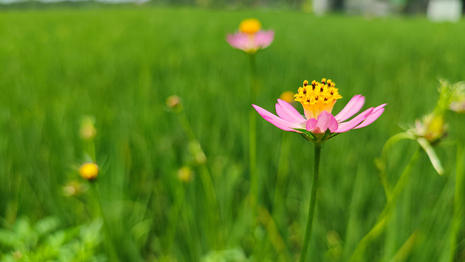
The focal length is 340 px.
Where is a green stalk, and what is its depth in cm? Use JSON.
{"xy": [253, 136], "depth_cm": 13.3}
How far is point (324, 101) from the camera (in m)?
0.078
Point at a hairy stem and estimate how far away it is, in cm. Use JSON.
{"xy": [311, 203], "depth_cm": 6.2}
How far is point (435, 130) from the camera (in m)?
0.093
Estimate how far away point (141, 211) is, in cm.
18.3
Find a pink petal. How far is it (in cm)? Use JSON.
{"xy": [275, 119], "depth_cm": 6.6}
